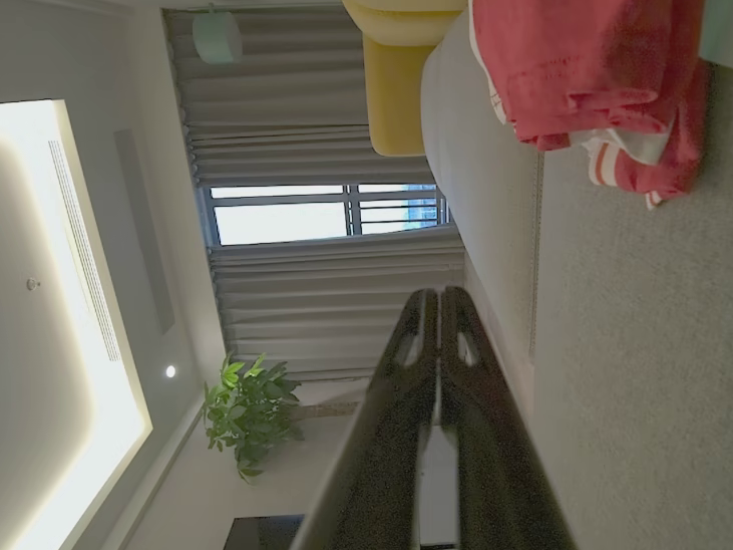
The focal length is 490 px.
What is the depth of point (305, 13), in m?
3.322
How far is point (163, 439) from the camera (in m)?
3.644
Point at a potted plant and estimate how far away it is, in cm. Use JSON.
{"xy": [253, 397], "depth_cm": 339.8}
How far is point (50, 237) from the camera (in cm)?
268.9
